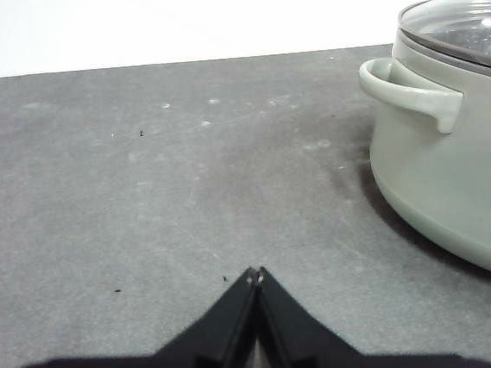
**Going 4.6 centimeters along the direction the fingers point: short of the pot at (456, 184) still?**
Yes

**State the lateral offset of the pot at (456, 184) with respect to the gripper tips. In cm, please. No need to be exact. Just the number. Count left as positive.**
-12

